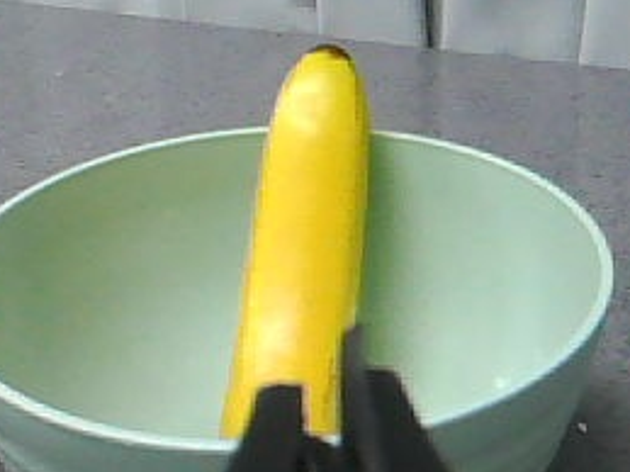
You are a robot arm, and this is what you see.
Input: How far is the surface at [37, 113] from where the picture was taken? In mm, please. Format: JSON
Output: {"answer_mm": 746}
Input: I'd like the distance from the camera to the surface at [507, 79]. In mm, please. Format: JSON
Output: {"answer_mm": 779}
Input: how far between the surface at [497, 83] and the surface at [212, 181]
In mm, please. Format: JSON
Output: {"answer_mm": 368}
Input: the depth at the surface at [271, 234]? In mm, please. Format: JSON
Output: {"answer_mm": 403}
